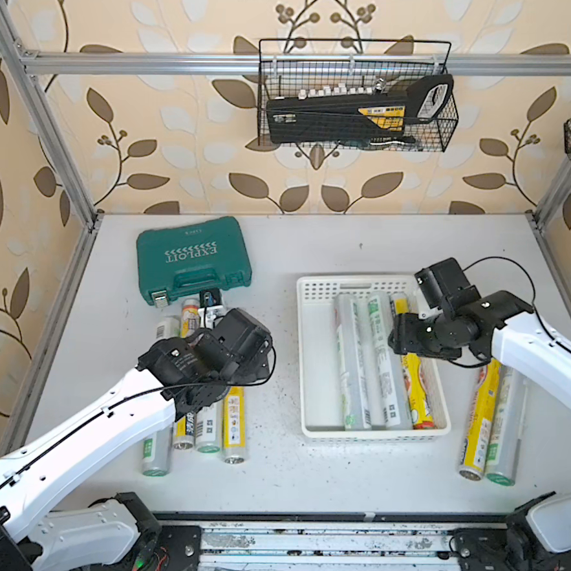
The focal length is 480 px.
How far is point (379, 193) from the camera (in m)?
1.208
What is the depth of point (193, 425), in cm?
85.7
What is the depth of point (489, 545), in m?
0.755
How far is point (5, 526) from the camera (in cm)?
40.1
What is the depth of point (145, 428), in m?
0.501
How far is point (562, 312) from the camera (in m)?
1.054
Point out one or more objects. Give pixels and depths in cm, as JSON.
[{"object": "black yellow tool in basket", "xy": [385, 113], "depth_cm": 82.9}, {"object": "aluminium base rail", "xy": [227, 553], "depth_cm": 76.7}, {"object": "green plastic tool case", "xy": [164, 255], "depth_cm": 108.4}]
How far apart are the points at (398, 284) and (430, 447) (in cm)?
32.7
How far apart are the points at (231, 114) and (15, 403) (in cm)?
74.6
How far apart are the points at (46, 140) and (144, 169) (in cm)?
21.6
